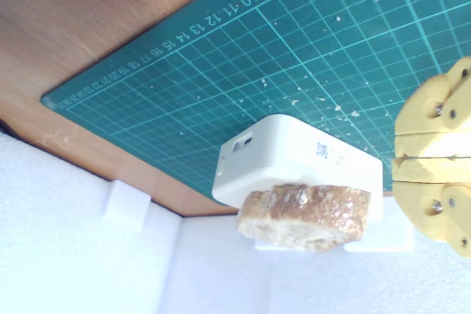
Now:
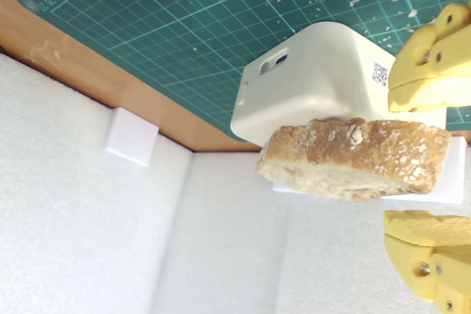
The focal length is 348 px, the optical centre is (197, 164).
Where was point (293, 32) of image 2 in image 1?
[254, 121]
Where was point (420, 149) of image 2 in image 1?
[349, 205]
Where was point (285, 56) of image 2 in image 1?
[251, 138]
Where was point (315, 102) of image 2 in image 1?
[275, 172]
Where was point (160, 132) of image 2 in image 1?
[152, 200]
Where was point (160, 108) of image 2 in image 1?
[152, 179]
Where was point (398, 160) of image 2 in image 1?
[333, 214]
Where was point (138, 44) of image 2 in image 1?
[135, 131]
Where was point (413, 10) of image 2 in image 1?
[337, 105]
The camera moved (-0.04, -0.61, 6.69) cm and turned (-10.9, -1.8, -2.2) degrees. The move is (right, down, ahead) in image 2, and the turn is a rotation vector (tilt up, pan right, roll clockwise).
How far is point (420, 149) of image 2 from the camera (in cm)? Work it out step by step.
In image 1: (349, 205)
Lens distortion: small
Without the rotation = (349, 205) rotated by (10.9, 1.8, 2.2) degrees = (361, 145)
Parallax in x = 361 − 420 = -59 px
Pixels from centre = 361 − 197 = 164 px
Depth = (focal length × move right − pixels from centre × move ahead) ÷ parallax = (348 × (-0.04) − 164 × 6.69) ÷ (-59) = (-13.92 − 1097.16) ÷ (-59) = -1111.08 ÷ (-59) = 18.8 cm
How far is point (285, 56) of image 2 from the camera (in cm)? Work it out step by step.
In image 1: (251, 138)
Lens distortion: small
Without the rotation = (251, 138) rotated by (10.9, 1.8, 2.2) degrees = (267, 72)
Parallax in x = 267 − 285 = -18 px
Pixels from centre = 267 − 197 = 70 px
Depth = (focal length × move right − pixels from centre × move ahead) ÷ parallax = (348 × (-0.04) − 70 × 6.69) ÷ (-18) = (-13.92 − 468.3) ÷ (-18) = -482.22 ÷ (-18) = 26.8 cm
